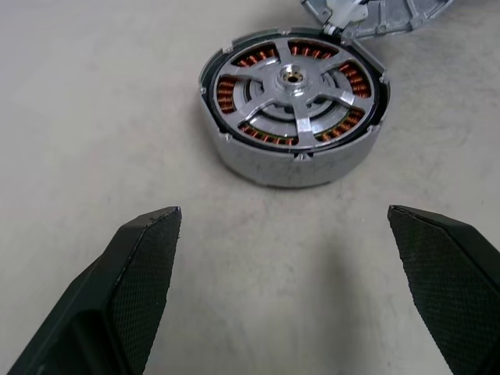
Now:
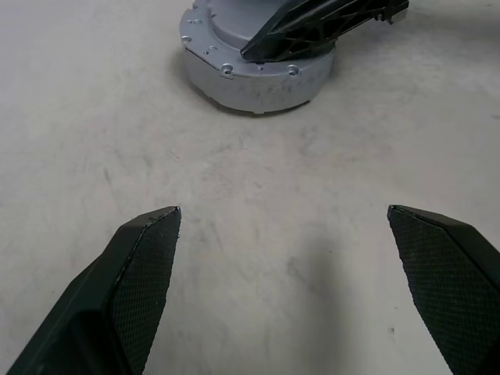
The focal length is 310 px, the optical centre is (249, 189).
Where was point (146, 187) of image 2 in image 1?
hidden
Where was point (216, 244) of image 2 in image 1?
[247, 350]
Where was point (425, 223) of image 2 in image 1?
on the gripper
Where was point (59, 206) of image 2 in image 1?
hidden
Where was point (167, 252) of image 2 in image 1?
on the gripper
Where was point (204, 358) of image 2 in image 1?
out of view
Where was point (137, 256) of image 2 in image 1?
on the gripper
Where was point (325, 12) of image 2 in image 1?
moved
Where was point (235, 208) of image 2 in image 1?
[266, 297]
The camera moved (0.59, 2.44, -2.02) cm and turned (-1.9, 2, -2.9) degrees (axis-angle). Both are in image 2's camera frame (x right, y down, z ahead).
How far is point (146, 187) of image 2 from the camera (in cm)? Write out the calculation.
Match in image 1: hidden, so can't triangulate
Depth by eye ≈ 12.4 cm
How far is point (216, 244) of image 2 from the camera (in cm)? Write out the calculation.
Match in image 1: (247, 350)
Lens distortion: small
Corrected for the turn = (247, 350) rotated by (1.9, -2, 2.9) degrees = (229, 337)
Shift in y = 337 - 244 = 93 px
Pixels from centre = 337 - 189 = 148 px
Depth = (focal length × move down - pixels from centre × move ahead) / shift = (310 × 2.44 - 148 × (-2.02)) / 93 = (756.4 - (-298.96)) / 93 = 1055.36 / 93 = 11.3 cm
